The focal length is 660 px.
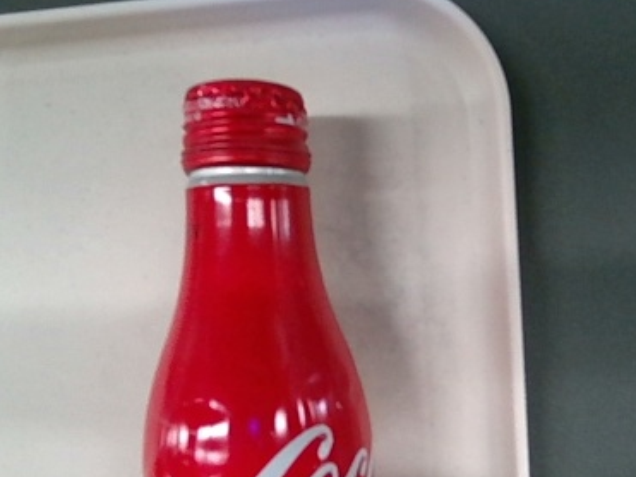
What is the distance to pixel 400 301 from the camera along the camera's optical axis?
17.5 cm

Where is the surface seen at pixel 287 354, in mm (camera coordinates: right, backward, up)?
(-6, -133, -23)

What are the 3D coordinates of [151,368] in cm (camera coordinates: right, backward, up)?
(-4.6, -18.6, -3.6)

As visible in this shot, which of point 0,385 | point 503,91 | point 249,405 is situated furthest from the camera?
point 0,385

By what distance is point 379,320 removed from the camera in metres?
0.176

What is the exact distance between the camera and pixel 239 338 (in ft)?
0.435

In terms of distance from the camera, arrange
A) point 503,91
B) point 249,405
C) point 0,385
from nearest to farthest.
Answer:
point 249,405 < point 503,91 < point 0,385

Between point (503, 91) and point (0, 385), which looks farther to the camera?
point (0, 385)

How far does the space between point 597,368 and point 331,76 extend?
10.5 cm

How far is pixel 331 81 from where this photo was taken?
17.9 cm

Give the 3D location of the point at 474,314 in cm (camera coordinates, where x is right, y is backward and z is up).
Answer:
(4.1, -17.2, -2.0)

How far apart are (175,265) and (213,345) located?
0.185 ft

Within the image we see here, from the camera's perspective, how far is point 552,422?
0.556 feet

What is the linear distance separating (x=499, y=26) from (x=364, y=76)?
3.7cm

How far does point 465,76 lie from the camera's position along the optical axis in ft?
0.567

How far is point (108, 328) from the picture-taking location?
0.616 feet

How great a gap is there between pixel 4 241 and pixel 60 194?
21 millimetres

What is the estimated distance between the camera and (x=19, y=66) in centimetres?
19.3

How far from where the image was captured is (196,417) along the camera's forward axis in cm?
13.0

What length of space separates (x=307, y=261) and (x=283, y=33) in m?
0.070

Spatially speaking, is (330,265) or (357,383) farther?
(330,265)

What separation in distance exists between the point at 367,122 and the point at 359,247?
0.033 meters
